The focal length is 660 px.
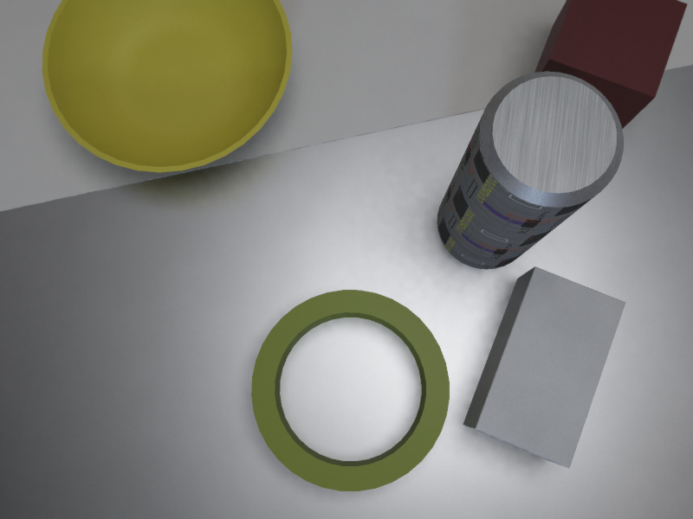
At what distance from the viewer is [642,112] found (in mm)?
383

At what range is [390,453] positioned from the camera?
1.079ft

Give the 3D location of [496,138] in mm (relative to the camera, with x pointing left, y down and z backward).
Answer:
(-54, -44, -239)

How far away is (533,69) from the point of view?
388mm

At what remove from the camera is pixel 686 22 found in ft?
1.288

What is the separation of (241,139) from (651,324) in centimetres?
24.3

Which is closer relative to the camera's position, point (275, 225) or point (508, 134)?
point (508, 134)

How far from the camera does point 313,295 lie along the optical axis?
1.195 ft

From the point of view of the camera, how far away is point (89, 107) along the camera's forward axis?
0.369 metres

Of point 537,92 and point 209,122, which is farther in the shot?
point 209,122

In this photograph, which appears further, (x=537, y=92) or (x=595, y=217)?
(x=595, y=217)

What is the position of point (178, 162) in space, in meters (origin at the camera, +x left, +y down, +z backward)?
(0.090, -0.052, -0.355)

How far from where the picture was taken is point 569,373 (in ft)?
1.044

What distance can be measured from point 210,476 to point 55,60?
240 millimetres

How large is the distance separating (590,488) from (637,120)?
207 mm

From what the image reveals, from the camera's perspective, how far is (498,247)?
309mm

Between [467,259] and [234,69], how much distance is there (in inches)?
6.86
